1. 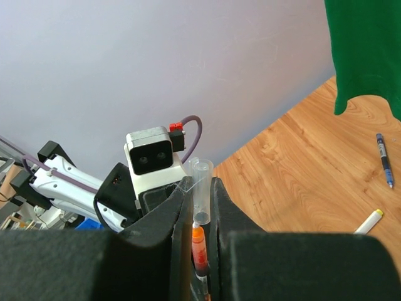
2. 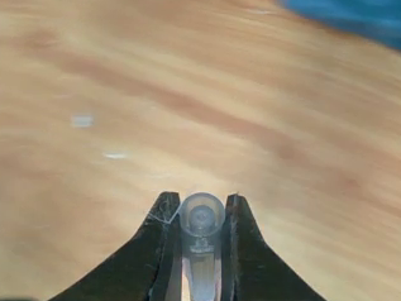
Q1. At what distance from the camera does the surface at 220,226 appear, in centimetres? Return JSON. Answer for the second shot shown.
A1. {"estimate_cm": 12.0}

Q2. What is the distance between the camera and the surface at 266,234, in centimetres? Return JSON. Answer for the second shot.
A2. {"estimate_cm": 36.6}

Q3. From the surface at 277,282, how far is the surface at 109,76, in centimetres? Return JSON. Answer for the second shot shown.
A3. {"estimate_cm": 36.0}

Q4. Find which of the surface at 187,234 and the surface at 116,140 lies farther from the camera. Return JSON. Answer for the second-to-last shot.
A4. {"estimate": "surface at 116,140"}

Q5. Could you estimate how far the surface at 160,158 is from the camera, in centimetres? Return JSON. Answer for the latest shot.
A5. {"estimate_cm": 40.1}

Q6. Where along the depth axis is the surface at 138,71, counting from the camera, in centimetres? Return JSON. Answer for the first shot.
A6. {"estimate_cm": 65.7}

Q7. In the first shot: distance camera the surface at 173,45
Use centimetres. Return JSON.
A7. {"estimate_cm": 63.8}

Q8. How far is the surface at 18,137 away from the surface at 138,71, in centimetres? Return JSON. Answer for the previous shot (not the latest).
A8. {"estimate_cm": 34.9}

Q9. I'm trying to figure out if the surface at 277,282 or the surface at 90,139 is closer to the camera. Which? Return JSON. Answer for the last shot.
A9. {"estimate": "surface at 277,282"}

